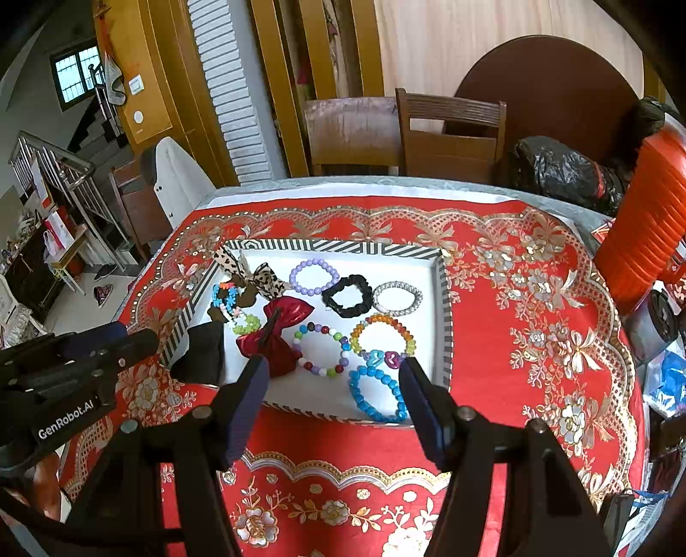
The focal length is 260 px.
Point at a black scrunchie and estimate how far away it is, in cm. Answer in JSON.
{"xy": [360, 308], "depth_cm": 31.7}
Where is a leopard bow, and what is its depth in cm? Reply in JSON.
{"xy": [263, 281], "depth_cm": 33.6}
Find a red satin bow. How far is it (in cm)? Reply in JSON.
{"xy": [277, 351], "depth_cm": 28.8}
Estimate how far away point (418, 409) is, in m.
0.091
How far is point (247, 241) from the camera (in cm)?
39.2
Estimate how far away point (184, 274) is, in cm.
42.4
